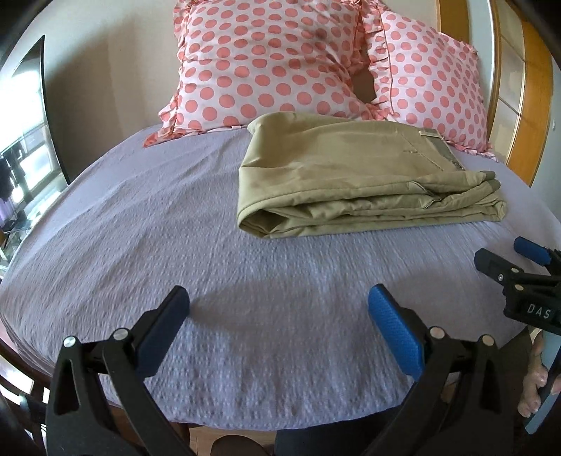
If I'm looking through this camera, how far away is the lavender bed sheet seen at (175, 245)? Report lengths in cm. Round it. Answer N/A if you can't see it. 15 cm
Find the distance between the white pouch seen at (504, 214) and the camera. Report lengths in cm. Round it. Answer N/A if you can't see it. N/A
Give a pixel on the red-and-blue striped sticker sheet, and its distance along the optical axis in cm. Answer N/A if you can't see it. N/A
